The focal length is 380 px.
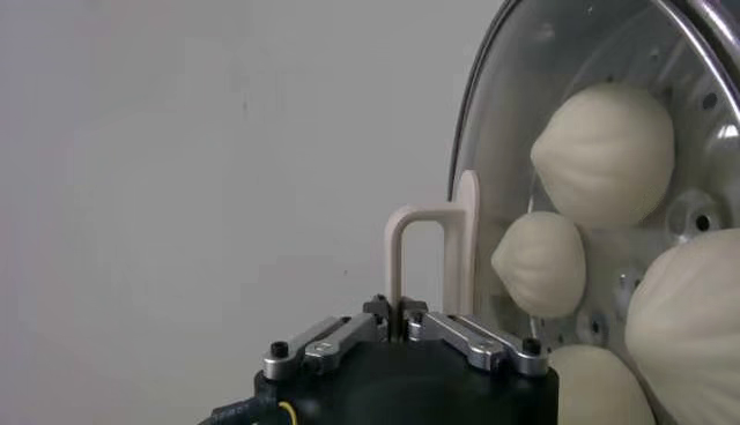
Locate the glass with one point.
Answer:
(602, 139)

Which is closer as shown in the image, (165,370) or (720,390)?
(720,390)

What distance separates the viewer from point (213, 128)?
50.0 centimetres

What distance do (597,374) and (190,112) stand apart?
20.31 inches

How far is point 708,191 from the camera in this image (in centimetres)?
16.4

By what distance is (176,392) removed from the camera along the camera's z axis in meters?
0.532

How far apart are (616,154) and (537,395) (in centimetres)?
11.4

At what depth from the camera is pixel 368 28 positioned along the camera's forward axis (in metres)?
0.499

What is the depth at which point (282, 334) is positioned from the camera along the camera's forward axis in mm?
534

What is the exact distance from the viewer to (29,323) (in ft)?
1.662

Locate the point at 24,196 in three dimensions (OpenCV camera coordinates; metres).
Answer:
(-0.456, -0.025, 0.492)

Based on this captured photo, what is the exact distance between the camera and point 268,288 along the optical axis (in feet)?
1.723

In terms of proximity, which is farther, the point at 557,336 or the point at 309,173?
the point at 309,173

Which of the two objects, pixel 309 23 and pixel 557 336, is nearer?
pixel 557 336

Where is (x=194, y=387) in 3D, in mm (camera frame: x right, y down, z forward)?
(-253, 242, 533)

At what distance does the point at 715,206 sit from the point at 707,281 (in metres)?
0.065

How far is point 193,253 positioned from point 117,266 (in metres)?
0.104

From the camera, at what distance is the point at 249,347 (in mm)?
532
